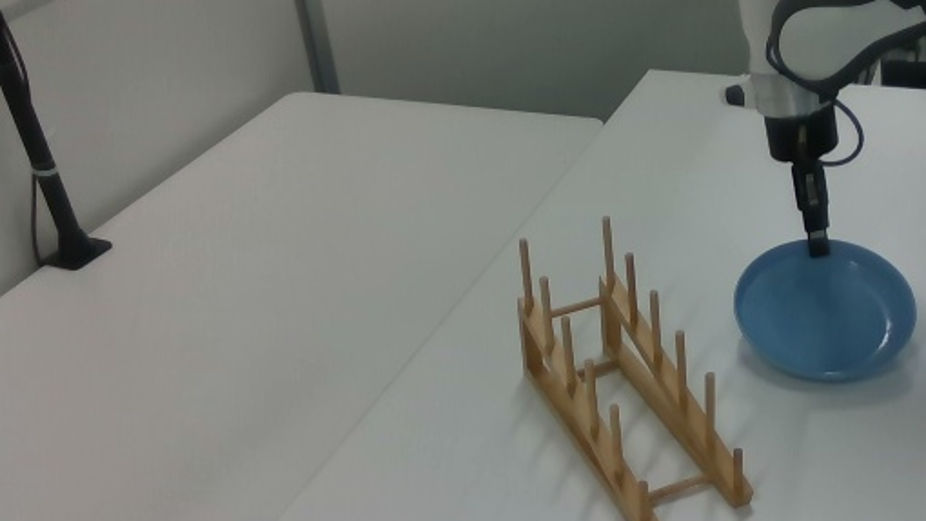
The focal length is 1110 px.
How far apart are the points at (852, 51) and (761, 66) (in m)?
0.164
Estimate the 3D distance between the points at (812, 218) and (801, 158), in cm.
6.8
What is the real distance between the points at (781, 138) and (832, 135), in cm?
5.5
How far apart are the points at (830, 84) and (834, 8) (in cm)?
7.2
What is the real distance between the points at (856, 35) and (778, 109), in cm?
18.1
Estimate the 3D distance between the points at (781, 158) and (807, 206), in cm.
6.0
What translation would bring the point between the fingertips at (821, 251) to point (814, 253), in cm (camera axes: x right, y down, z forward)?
-1.0, 0.3, -0.9
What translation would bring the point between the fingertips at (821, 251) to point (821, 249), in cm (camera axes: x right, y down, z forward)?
-0.4, 0.0, -1.8
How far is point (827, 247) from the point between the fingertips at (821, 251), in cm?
2.1
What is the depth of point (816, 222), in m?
1.236
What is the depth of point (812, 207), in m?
1.195
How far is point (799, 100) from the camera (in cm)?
115.2
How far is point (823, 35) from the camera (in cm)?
99.9
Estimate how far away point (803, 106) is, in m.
1.155
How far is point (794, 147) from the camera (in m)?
1.187
